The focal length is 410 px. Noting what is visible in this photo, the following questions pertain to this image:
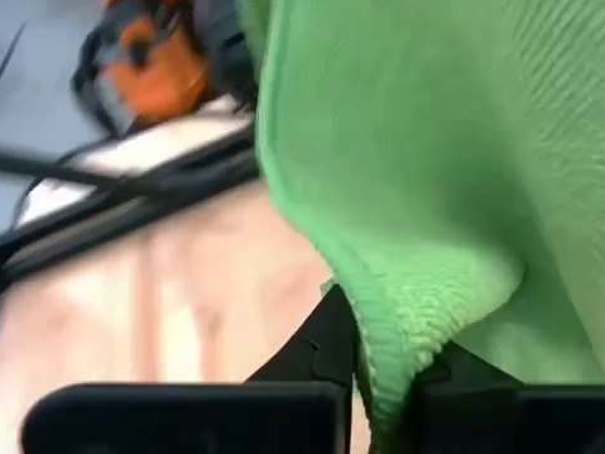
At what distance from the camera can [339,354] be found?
66mm

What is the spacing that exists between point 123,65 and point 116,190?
5.527ft

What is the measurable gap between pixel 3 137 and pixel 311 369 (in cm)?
308.7

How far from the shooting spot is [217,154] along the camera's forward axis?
46.8cm

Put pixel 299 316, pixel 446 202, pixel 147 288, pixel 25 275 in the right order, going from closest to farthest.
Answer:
1. pixel 446 202
2. pixel 299 316
3. pixel 147 288
4. pixel 25 275

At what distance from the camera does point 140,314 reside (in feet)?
1.269

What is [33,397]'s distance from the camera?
0.363 metres

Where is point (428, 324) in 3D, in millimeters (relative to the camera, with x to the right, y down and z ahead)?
(23, 18, 74)

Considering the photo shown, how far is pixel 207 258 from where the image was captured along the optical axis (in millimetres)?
406

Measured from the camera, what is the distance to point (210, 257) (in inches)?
16.01

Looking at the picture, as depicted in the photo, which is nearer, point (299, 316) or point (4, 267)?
point (299, 316)

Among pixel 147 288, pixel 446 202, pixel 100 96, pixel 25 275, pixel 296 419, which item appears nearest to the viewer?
pixel 296 419

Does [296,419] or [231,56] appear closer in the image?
[296,419]

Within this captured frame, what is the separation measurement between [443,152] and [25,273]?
49.7 cm

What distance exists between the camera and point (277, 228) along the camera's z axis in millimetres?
404

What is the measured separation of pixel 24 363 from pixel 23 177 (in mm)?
176

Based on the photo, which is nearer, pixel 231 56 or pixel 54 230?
pixel 231 56

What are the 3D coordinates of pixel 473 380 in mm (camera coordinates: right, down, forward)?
(25, 22, 58)

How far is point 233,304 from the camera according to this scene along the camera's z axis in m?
0.364

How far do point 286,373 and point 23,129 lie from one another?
9.898 ft

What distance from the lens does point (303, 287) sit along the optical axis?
1.163 feet

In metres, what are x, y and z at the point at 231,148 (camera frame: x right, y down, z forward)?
(-0.080, -0.089, 0.468)

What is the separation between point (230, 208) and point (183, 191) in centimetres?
5.4
